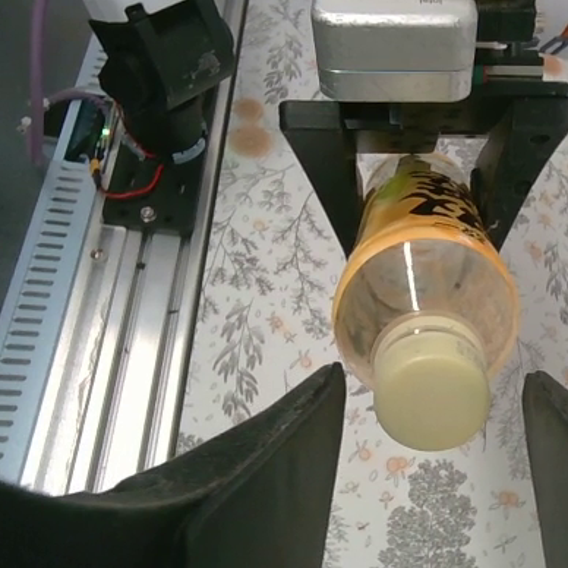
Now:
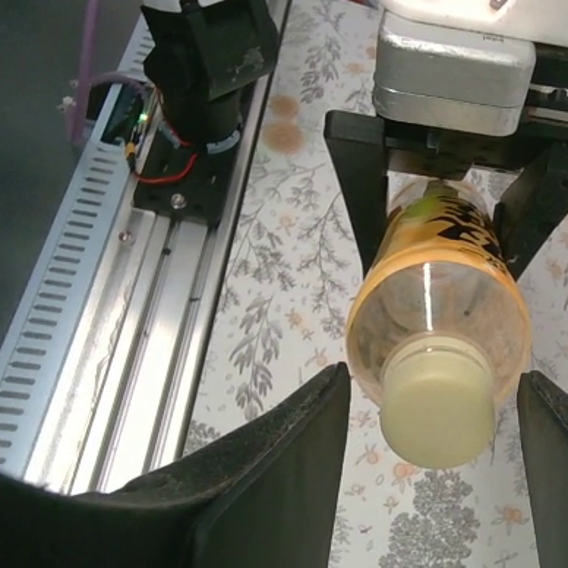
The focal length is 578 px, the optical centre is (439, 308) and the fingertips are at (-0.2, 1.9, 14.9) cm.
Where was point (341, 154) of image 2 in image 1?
[302, 145]
